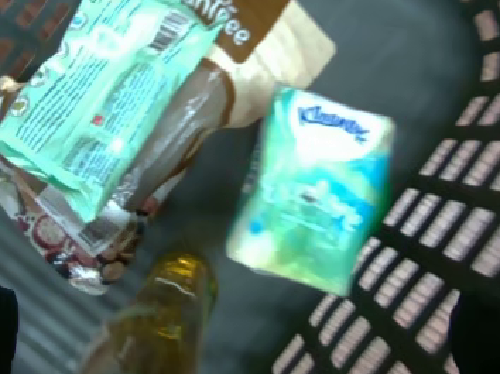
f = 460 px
the blue-and-white tissue pack offset from gripper (L/R) = Right by 4 centimetres.
the green packet offset from gripper (L/R) = Left by 6 centimetres.
the brown pouch offset from gripper (L/R) = Right by 2 centimetres.
